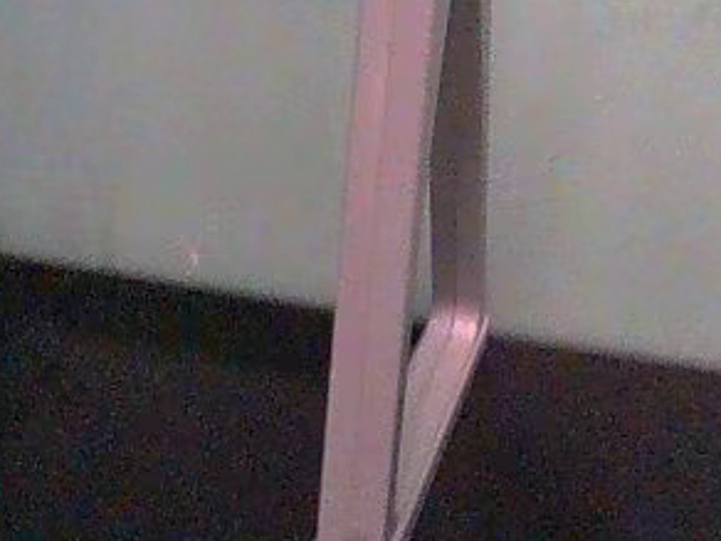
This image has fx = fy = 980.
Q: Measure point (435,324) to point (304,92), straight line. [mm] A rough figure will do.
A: 118 millimetres
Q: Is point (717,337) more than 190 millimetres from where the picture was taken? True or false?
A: True
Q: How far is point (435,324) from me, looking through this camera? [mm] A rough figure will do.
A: 409 millimetres
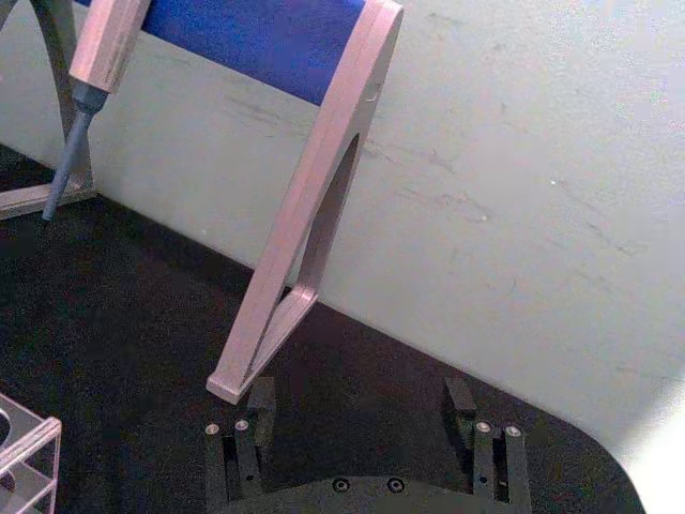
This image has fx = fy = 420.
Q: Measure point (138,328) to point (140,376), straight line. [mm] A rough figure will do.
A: 50 millimetres
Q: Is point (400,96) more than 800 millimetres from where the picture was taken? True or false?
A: False
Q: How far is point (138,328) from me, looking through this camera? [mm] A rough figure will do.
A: 326 millimetres
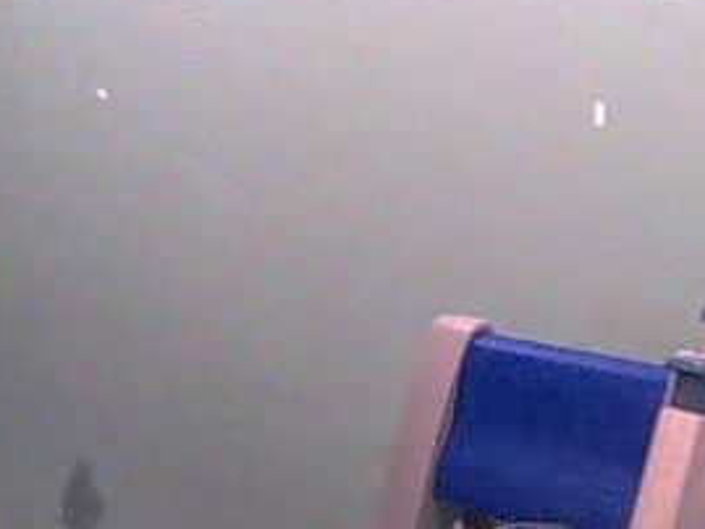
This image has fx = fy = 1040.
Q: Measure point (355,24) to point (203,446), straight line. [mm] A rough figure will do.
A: 313 millimetres
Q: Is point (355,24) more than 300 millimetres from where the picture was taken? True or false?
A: True
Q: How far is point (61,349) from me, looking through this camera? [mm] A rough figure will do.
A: 860 millimetres
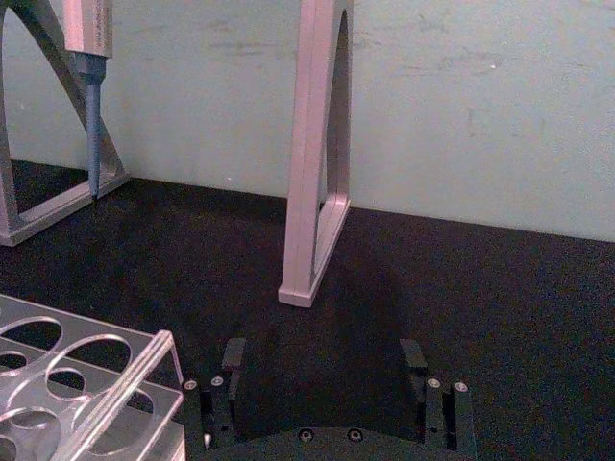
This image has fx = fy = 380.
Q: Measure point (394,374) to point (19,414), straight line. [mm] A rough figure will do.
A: 185 millimetres
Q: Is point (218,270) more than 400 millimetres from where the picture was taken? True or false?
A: False
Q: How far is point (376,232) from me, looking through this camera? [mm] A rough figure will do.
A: 373 millimetres
